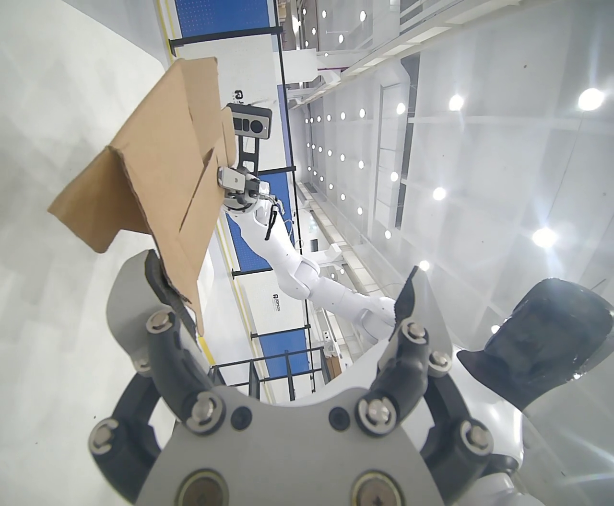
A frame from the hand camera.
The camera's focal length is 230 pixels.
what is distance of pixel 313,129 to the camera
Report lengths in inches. 251.0
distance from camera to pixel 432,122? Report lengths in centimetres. 352.0
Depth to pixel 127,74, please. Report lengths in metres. 0.356
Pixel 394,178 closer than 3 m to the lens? No.
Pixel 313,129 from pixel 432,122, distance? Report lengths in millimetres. 3598
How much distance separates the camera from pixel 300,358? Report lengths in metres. 3.367
